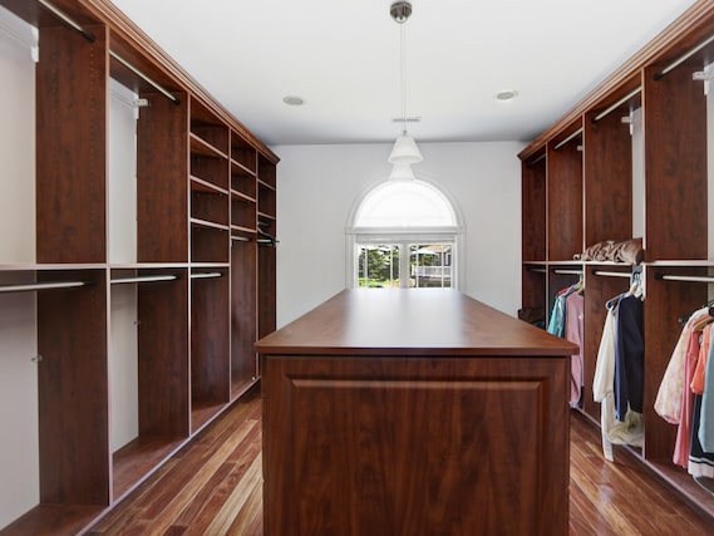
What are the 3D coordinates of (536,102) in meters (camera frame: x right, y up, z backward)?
(1.58, 1.46, -3.61)

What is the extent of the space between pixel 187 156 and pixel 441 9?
1.83 meters

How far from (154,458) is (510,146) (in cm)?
460

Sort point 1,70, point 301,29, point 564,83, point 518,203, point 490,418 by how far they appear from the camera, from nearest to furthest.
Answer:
point 490,418
point 1,70
point 301,29
point 564,83
point 518,203

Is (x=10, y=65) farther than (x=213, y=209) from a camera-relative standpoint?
No

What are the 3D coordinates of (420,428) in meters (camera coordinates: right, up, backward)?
(0.17, -0.43, -1.10)

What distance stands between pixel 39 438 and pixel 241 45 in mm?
2530

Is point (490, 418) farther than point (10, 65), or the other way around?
point (10, 65)

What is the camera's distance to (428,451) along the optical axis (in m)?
1.10

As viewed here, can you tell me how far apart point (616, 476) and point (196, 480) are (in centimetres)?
263

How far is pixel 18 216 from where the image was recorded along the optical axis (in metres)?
2.02

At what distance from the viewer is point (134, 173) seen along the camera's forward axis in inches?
115

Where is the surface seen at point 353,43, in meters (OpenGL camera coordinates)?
(-0.02, 1.42, -2.61)

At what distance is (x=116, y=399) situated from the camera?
2750 mm

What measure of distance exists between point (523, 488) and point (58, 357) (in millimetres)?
2211

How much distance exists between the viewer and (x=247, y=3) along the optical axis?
2.23 m

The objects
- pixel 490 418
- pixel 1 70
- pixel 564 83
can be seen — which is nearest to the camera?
pixel 490 418

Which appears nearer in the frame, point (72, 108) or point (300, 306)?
point (72, 108)

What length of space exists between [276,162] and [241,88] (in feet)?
5.13

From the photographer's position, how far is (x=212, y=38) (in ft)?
8.47

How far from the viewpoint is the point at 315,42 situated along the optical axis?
2.61 m

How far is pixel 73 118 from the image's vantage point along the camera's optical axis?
6.77ft

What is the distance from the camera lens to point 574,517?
215 cm
